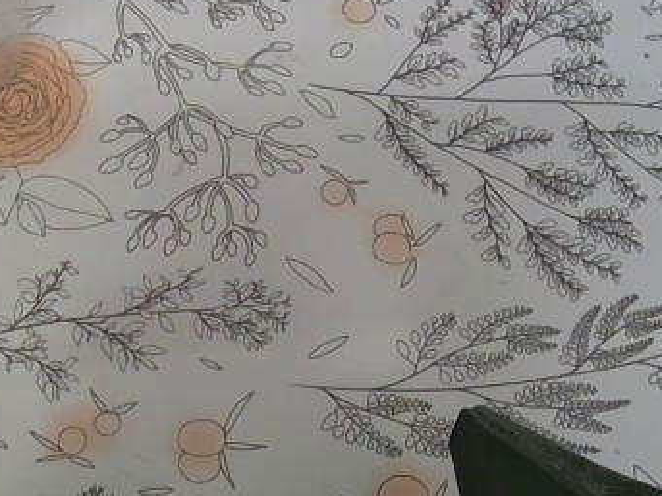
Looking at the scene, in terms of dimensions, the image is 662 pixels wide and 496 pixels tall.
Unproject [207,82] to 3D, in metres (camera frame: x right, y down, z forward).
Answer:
(-0.033, -0.044, 0.206)

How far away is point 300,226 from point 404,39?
2.43 inches

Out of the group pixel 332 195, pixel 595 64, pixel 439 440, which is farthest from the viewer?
pixel 595 64

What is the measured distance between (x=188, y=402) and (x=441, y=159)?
8.9 centimetres

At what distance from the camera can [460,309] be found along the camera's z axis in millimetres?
189

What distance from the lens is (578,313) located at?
19.1 centimetres

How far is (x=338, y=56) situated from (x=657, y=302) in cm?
10.2

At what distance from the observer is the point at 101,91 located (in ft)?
0.664

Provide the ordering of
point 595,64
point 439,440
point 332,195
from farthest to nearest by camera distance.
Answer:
point 595,64
point 332,195
point 439,440

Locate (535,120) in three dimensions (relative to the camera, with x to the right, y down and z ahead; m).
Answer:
(0.052, -0.032, 0.210)

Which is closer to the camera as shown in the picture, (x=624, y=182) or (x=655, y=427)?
(x=655, y=427)

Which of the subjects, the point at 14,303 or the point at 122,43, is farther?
the point at 122,43

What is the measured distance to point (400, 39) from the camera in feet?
0.708

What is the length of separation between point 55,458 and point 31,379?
0.79 inches

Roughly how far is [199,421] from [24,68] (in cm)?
10.9

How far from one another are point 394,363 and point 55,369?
0.081 m

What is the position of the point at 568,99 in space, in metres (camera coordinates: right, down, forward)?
(0.061, -0.038, 0.213)

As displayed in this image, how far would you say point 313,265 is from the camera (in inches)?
7.47

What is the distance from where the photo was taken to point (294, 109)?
20.5cm

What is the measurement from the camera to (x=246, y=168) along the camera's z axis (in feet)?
0.649

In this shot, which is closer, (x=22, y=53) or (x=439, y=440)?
(x=439, y=440)

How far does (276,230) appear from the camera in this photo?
0.192 m

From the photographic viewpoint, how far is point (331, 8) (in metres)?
0.218
